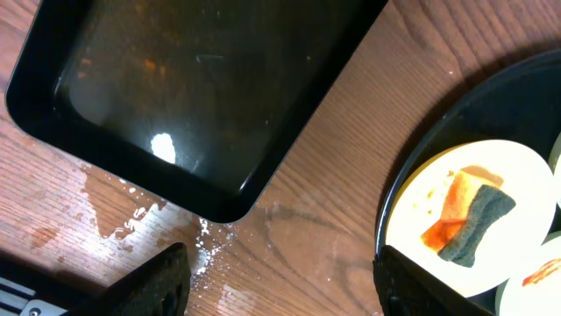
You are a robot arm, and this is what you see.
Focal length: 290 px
Which is further off, the point at (496, 176) or the point at (482, 23)?
The point at (496, 176).
Out of the point at (329, 15) and the point at (472, 123), which one is the farther away?
The point at (472, 123).
Tell me the distance from the viewpoint to the point at (429, 75).
Roughly 25.8 cm.
